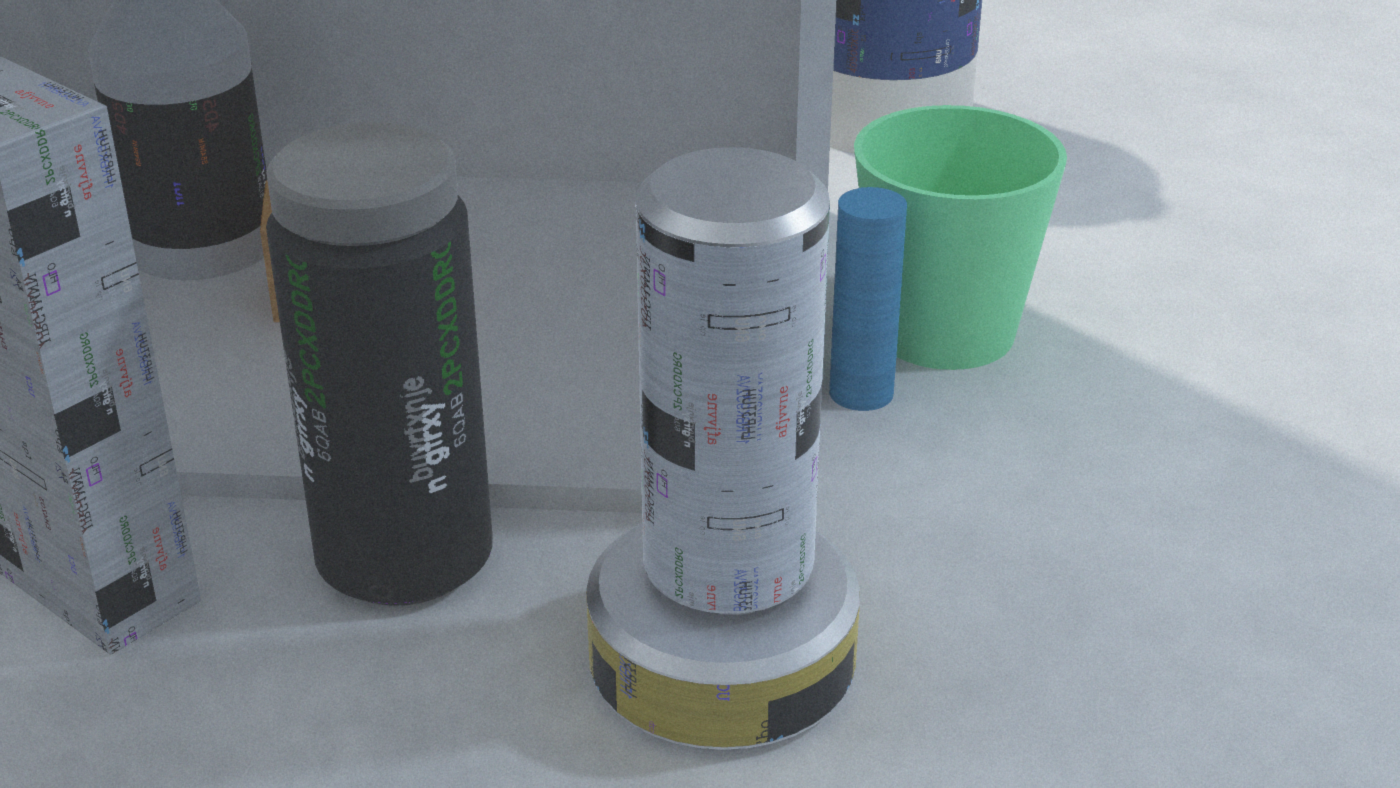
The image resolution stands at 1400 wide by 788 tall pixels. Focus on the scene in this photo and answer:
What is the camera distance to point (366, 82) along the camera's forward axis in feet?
2.738

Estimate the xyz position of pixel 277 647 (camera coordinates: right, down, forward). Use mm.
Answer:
(-137, 82, 602)

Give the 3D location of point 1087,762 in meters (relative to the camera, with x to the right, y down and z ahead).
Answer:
(0.116, 0.111, 0.559)

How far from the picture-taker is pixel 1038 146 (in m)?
0.735

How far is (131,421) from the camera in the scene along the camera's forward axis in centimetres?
56.9

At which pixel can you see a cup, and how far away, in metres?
(963, 236), 0.696 metres

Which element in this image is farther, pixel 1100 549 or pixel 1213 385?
pixel 1213 385

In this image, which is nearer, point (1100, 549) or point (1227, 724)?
point (1227, 724)

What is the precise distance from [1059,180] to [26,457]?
382mm

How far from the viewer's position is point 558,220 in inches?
32.38

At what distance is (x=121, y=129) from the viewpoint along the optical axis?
745 millimetres

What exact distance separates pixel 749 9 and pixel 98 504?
1.213 feet

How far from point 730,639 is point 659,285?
0.378ft

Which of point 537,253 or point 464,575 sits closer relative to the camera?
point 464,575

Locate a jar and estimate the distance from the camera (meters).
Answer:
(382,359), 0.559 meters

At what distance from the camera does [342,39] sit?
824 millimetres

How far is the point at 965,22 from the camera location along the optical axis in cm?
87.5

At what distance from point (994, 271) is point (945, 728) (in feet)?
0.679

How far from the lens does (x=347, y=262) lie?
542 millimetres
